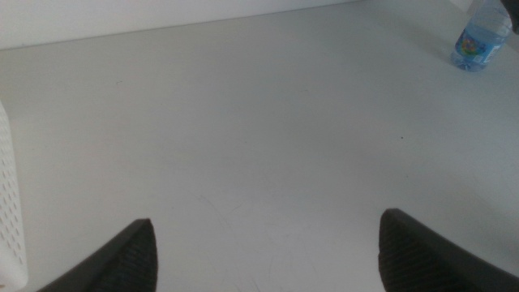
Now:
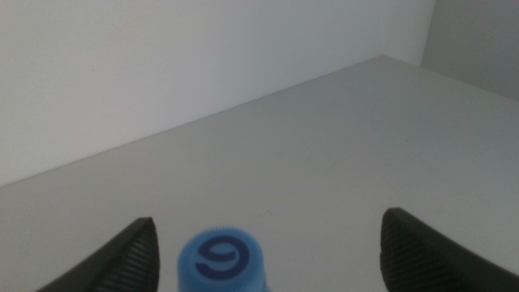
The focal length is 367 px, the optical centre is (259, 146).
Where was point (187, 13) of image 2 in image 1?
out of view
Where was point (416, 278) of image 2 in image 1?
on the gripper
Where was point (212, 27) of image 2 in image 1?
out of view
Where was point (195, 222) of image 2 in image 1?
[263, 83]
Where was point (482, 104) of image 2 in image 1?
[509, 44]
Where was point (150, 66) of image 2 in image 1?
out of view
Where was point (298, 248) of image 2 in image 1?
[325, 113]
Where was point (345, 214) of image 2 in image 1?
[363, 100]
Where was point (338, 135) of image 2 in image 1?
[379, 45]
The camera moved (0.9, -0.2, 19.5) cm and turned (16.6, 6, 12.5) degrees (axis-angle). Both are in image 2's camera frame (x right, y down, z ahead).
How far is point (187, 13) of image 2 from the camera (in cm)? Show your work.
In image 1: out of view, so can't triangulate
Estimated depth ~ 44.7 cm
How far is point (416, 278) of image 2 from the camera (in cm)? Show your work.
In image 1: it moves with the camera, so can't triangulate
Estimated depth ~ 9.5 cm
